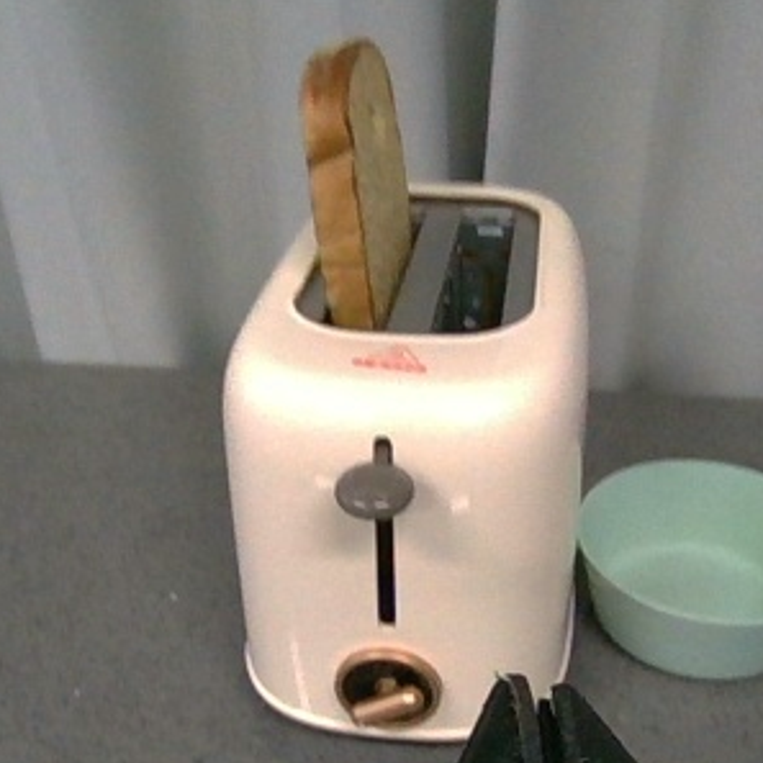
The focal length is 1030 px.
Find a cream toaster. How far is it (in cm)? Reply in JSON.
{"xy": [399, 456], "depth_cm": 32.0}
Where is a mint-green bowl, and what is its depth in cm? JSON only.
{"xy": [712, 563], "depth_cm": 50.6}
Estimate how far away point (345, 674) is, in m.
0.370
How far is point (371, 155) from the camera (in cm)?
38.3
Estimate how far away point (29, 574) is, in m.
0.505
